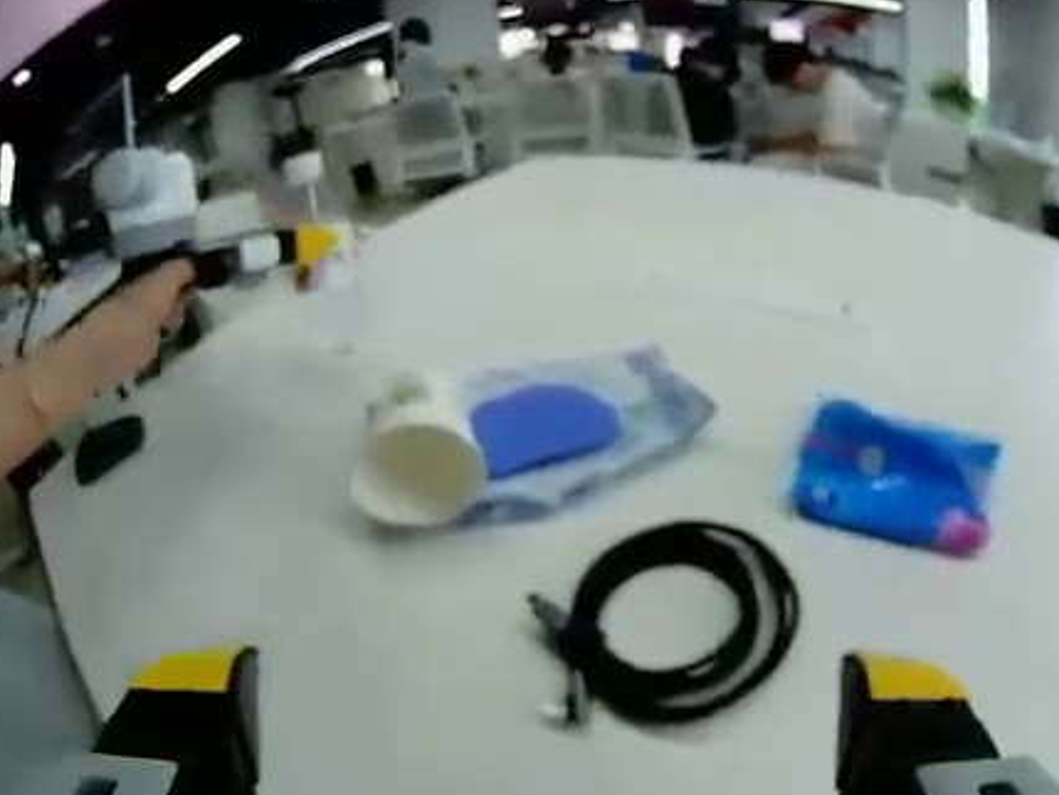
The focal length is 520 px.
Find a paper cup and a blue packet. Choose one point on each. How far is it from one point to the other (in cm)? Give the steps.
Paper cup: at (420, 453), depth ≈ 26.8 cm
Blue packet: at (894, 477), depth ≈ 25.5 cm
Difference in the image plane ≈ 27.1 cm
Depth difference = 26.8 − 25.5 = 1.3 cm
Straight-line distance = √(difference in the image plane² + depth difference²) = √(27.1² + 1.3²) = 27.1 cm
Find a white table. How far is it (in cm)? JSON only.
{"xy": [912, 295], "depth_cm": 44.0}
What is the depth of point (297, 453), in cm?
37.1
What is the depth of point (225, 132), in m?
4.377
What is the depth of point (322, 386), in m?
0.443
